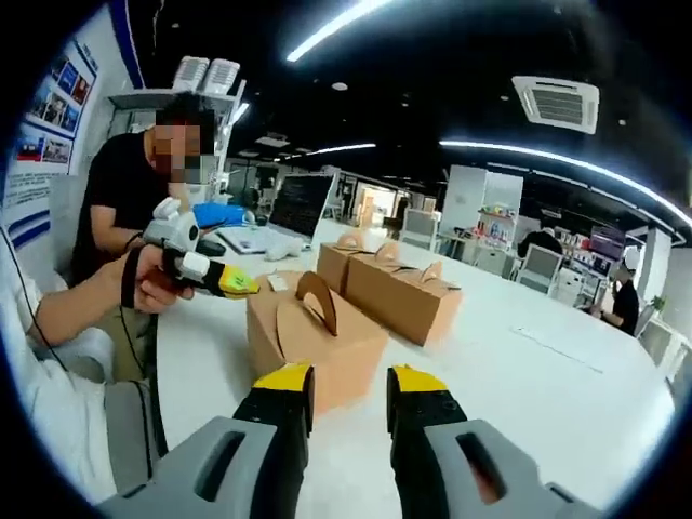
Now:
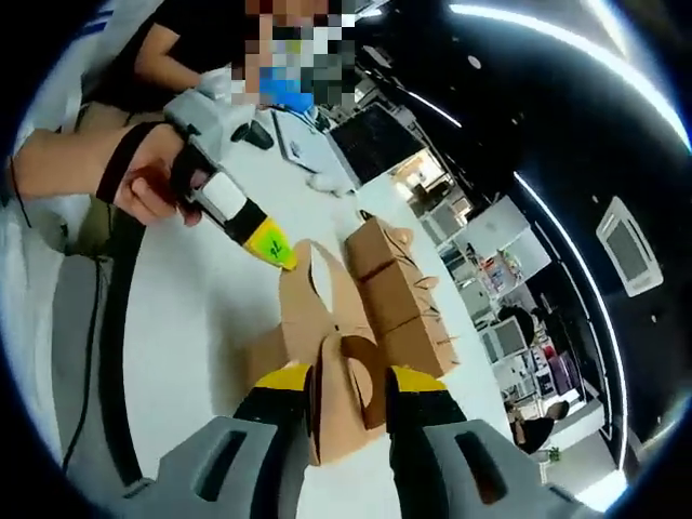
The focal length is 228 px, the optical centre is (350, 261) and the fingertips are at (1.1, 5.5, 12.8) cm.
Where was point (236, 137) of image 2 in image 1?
[192, 235]
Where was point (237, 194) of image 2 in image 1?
[202, 259]
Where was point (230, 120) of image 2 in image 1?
[183, 224]
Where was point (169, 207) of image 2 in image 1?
[170, 294]
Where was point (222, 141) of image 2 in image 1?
[183, 237]
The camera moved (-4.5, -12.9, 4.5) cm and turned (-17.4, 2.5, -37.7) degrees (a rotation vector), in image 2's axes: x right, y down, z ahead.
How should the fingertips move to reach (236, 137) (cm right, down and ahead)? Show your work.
Match in image 1: (192, 235)
Lens distortion: too large to triangulate
Depth ~ 16.9 cm
Right of the camera ~ -10.5 cm
Down from the camera ~ -11.4 cm
Offset = (right, down, depth) - fingertips = (-10.5, -11.4, 16.9) - (1.1, 5.5, 12.8) = (-11.6, -16.9, 4.1) cm
Between the fingers? no
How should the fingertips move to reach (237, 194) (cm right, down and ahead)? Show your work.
Match in image 1: (202, 259)
Lens distortion: too large to triangulate
Depth ~ 13.8 cm
Right of the camera ~ -7.7 cm
Down from the camera ~ -4.6 cm
Offset = (right, down, depth) - fingertips = (-7.7, -4.6, 13.8) - (1.1, 5.5, 12.8) = (-8.8, -10.1, 1.0) cm
Between the fingers? no
